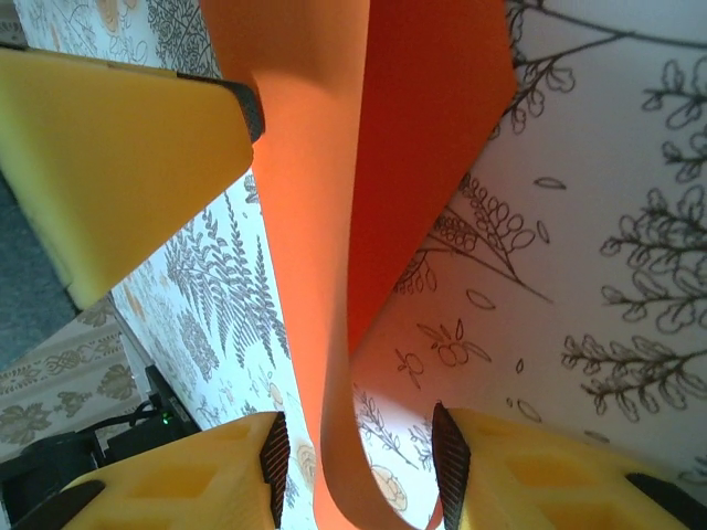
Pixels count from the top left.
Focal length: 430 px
Distance from the fingertips to the paper located at x=315, y=331: 0.047 m.
